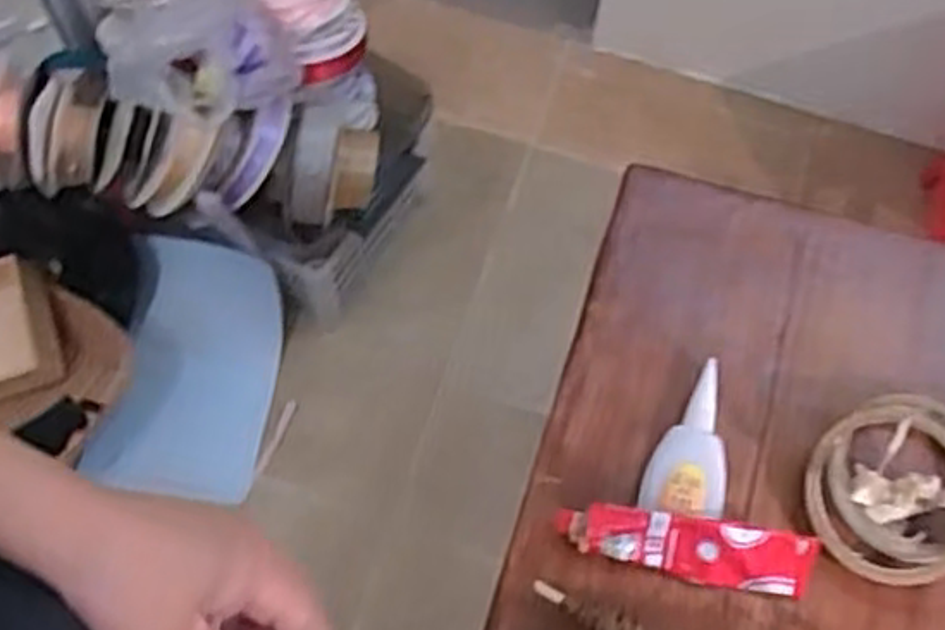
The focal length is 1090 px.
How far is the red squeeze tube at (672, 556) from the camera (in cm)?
56.1
